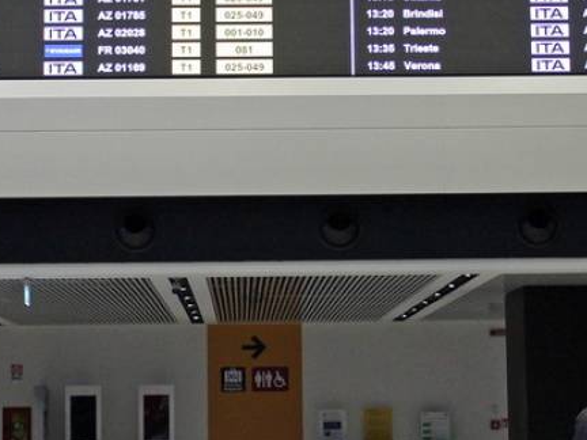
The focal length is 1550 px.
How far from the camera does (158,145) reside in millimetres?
9557

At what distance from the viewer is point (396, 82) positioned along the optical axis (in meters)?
9.26

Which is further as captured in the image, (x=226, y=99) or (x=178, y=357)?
(x=178, y=357)

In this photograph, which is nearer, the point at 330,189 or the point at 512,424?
the point at 330,189

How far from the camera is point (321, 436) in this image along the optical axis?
21.1 meters

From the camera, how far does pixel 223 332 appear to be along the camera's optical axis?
21600mm

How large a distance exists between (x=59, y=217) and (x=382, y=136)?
2.40 meters

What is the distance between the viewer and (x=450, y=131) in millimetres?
9483

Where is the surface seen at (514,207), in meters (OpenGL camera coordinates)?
(1.50, 0.09, -10.50)

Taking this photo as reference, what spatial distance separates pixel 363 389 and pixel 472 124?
12192 mm

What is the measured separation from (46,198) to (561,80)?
3518 mm

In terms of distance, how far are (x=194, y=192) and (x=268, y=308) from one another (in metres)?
8.45

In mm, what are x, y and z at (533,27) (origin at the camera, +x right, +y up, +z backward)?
(1441, 1155, -9246)

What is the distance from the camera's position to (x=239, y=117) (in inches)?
370

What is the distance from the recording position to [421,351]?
21284mm

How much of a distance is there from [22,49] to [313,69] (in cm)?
173

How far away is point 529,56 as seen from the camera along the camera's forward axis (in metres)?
9.23

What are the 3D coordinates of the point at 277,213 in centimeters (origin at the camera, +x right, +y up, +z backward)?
(-10, 4, -1044)

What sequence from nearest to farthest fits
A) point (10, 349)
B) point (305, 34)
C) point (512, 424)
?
1. point (305, 34)
2. point (512, 424)
3. point (10, 349)

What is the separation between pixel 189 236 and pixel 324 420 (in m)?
11.0

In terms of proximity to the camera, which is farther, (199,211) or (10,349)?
(10,349)

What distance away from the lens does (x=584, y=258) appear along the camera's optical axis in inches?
412

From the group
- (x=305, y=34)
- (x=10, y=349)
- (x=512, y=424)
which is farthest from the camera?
(x=10, y=349)
